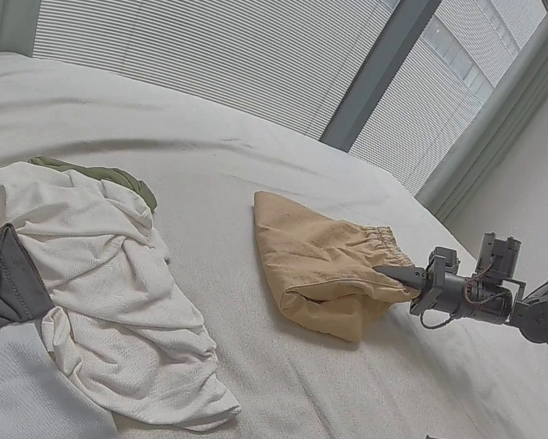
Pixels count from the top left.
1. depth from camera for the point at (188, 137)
The camera is 637 millimeters from the point at (188, 137).
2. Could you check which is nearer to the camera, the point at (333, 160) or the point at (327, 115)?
The point at (333, 160) is in front.
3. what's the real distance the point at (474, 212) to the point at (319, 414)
I get 2115 millimeters.
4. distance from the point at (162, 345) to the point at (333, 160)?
Roughly 1041 millimeters.
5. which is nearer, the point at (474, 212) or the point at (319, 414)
The nearer one is the point at (319, 414).
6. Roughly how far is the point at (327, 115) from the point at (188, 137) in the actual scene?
Roughly 1030 millimeters in a straight line.
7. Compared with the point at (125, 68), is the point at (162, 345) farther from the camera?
No
